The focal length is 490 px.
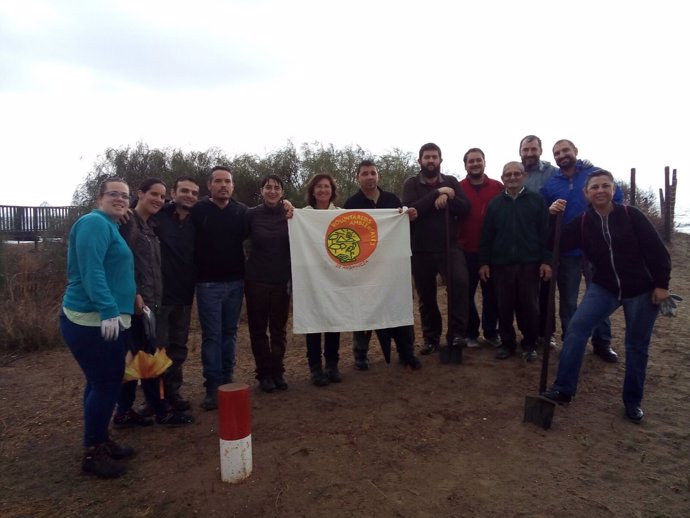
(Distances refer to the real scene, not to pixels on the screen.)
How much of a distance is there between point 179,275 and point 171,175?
10.7 m

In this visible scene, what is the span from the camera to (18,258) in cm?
1164

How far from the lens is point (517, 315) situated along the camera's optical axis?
6.05 meters

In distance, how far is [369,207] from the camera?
5848 mm

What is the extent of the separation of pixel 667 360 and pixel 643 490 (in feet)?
11.3

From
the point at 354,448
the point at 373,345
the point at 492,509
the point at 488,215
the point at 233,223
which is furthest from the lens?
the point at 373,345

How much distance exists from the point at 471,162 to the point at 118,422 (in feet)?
16.2

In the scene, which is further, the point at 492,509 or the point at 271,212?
the point at 271,212

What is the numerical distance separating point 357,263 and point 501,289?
177 centimetres

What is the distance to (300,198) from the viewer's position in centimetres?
1358

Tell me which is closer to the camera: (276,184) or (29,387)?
(276,184)

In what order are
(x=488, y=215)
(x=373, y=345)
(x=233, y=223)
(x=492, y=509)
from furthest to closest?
(x=373, y=345)
(x=488, y=215)
(x=233, y=223)
(x=492, y=509)

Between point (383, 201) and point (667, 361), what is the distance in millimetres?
4160

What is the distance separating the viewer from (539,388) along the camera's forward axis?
5023mm

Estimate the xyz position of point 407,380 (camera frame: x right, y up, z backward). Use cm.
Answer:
(72, -139, -564)

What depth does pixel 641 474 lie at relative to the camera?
146 inches

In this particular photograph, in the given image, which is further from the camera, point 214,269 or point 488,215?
point 488,215

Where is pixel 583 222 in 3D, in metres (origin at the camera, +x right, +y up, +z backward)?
(2.35, 0.36, -4.86)

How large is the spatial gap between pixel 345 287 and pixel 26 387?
4.22m

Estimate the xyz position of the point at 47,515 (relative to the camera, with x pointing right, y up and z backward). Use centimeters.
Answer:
(-203, -175, -335)

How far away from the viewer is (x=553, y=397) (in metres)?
4.77

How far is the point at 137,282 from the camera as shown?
4250mm

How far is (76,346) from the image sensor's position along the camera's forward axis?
141 inches
